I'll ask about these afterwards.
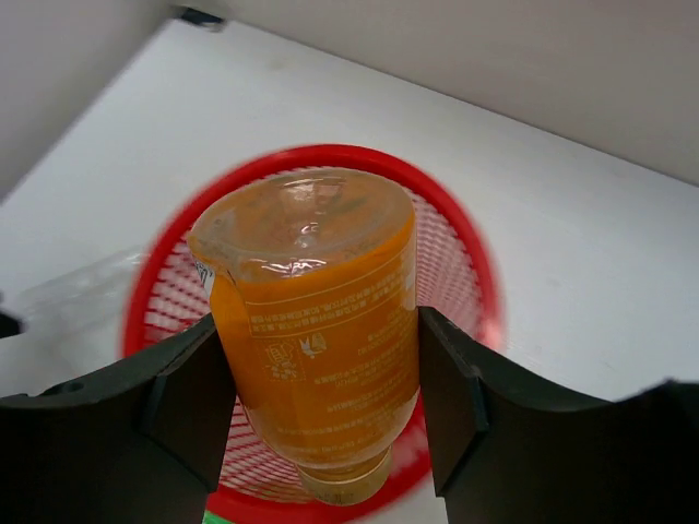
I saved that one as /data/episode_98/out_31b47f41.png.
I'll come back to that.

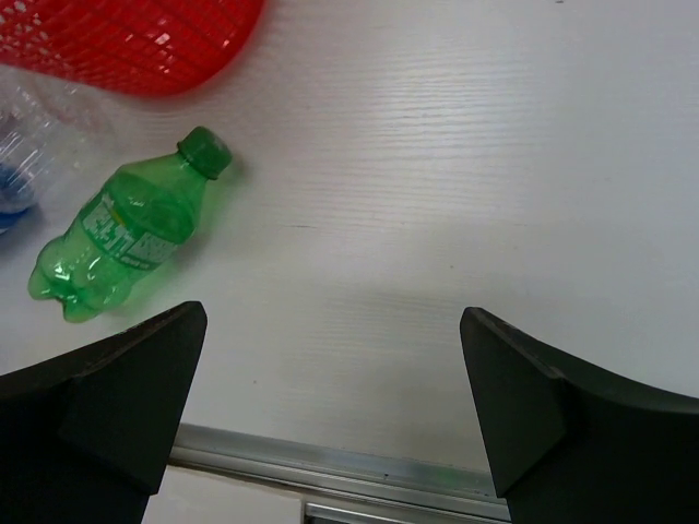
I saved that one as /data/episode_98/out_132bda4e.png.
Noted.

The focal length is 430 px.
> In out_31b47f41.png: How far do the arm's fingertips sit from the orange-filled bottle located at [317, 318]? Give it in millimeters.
50 millimetres.
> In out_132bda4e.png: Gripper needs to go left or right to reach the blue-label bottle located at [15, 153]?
Left.
